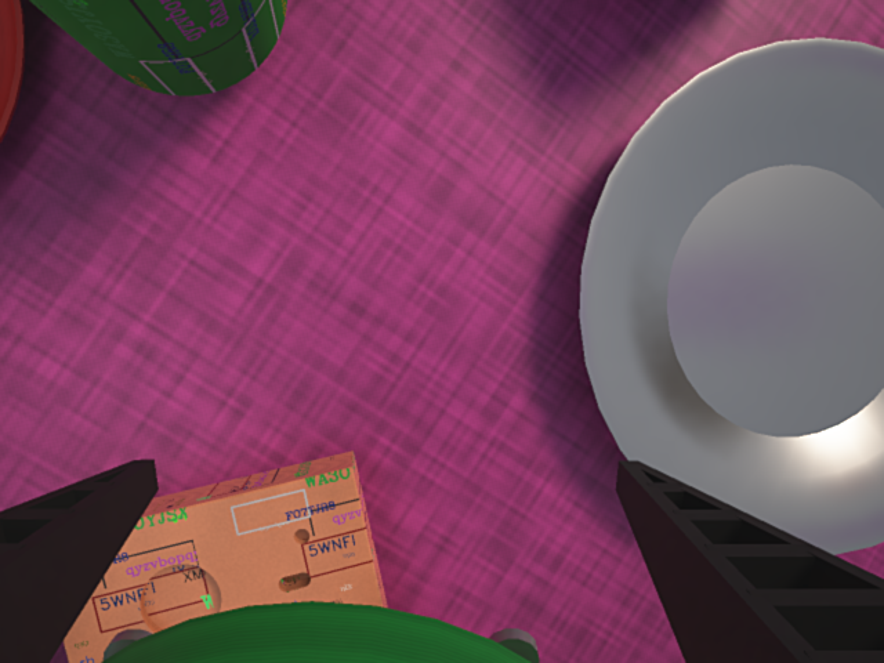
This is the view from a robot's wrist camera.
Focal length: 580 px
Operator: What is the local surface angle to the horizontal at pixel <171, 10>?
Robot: 89°
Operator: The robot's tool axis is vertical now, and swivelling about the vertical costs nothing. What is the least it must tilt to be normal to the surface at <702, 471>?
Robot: 22°
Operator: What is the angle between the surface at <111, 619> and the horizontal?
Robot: 0°
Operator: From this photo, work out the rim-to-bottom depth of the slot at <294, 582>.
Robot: 0.6 cm
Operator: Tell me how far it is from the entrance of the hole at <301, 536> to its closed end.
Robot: 0.3 cm
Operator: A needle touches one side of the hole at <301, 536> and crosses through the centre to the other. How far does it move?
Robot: 0.5 cm
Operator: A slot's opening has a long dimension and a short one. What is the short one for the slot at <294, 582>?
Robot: 0.5 cm
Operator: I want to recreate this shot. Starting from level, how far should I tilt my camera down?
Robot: 82°
